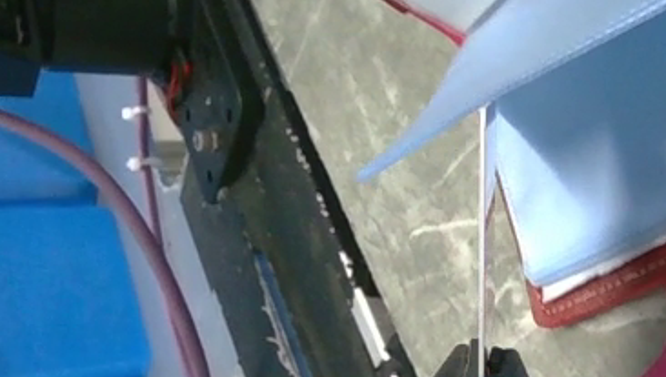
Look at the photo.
Quick sanity check: pixel (599, 28) more than 4 in out from the camera? Answer: yes
Could you estimate how far pixel (353, 213) is from the camera? Answer in a sentence. Answer: It's about 11.6 in away.
What's the camera depth reading for pixel (319, 243)? Answer in a sentence. Answer: It's 12.6 in away.
What's the distance from my viewpoint to pixel (153, 190)? Tell me briefly. Answer: Roughly 20.0 in.
Checking: how far is pixel (539, 268) from my camera right now? Answer in a sentence. Answer: The depth is 7.4 in.
How distant is pixel (17, 224) from pixel (319, 243)? Tell me briefly. Answer: Just about 12.9 in.
What depth would a depth sensor at the camera report for pixel (490, 30)? Tell me briefly. Answer: Roughly 7.4 in from the viewpoint.
